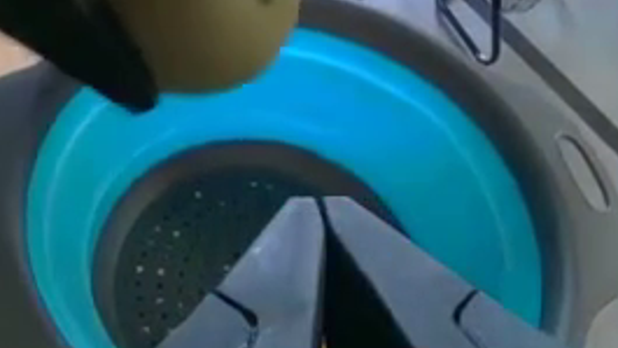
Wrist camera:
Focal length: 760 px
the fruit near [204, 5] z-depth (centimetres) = 20.5
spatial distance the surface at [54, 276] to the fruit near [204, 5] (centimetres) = 10.2
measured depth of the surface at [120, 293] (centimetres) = 29.1
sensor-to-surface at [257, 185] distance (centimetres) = 34.1
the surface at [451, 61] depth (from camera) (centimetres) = 31.3
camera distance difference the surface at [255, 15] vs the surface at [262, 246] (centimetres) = 12.5
